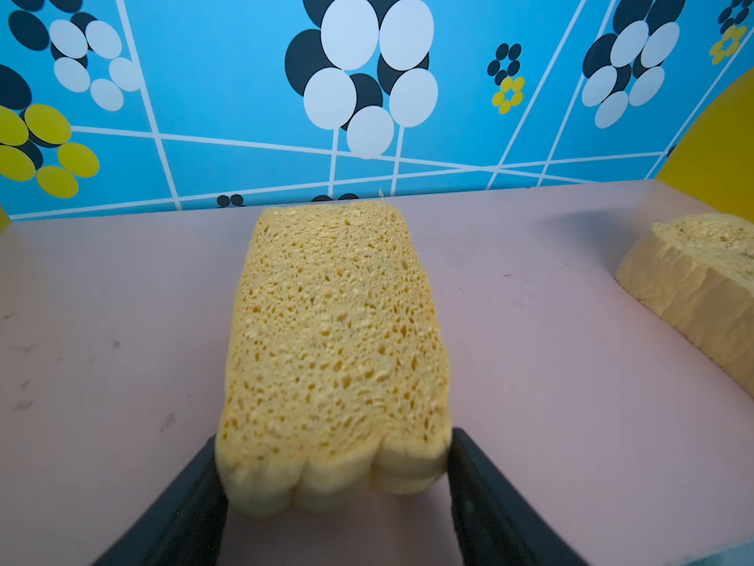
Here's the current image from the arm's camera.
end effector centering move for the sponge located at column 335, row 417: 0.1 centimeters to the right, 2.1 centimeters up.
